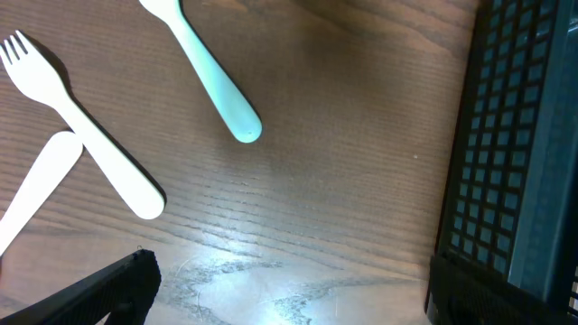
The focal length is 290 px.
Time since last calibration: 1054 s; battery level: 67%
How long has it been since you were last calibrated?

1054 s

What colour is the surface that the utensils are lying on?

The surface is brown.

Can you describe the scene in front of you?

I see a brown wood-grain surface with a few pale plastic utensils lying on the left and near the top, one of them clearly a fork. A dark container or basket with a grid pattern stands along the right edge. Dark gripper fingers show at the bottom corners, and light is reflecting off the surface between them.

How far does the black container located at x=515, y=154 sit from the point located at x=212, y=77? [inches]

That's roughly 7.9 inches.

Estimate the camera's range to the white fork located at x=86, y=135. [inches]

It's about 8.2 inches away.

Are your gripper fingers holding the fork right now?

No, the fork is lying on the surface.

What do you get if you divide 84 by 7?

12

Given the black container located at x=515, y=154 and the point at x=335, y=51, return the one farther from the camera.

The point at x=335, y=51 is further away.

